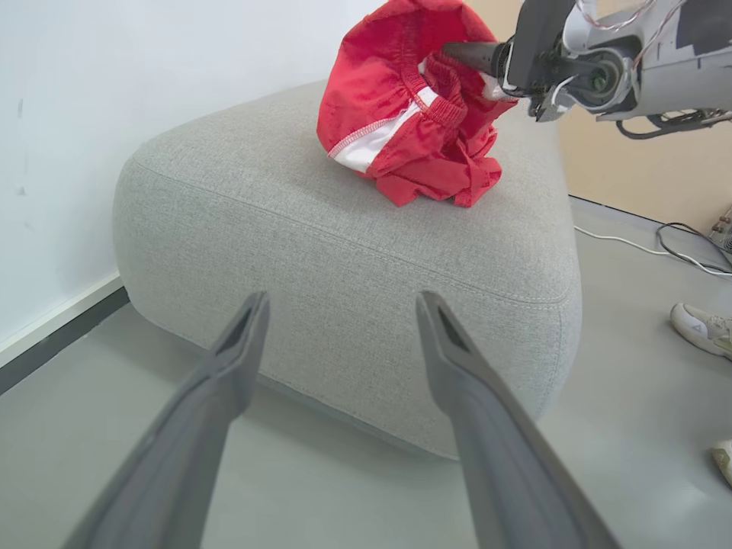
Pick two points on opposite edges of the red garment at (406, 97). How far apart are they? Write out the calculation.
True span ≈ 16.7 cm
Edge pixels: (328, 81), (498, 117)
Span in pixels = √((498 - 328)² + (117 - 81)²) = 174 px
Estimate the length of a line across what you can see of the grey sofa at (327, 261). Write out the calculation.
True span ≈ 51.4 cm
Edge pixels: (113, 229), (582, 299)
Span in pixels = √((582 - 113)² + (299 - 229)²) = 474 px
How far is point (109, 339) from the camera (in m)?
0.580
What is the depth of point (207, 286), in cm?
40.9
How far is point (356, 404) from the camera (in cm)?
42.0
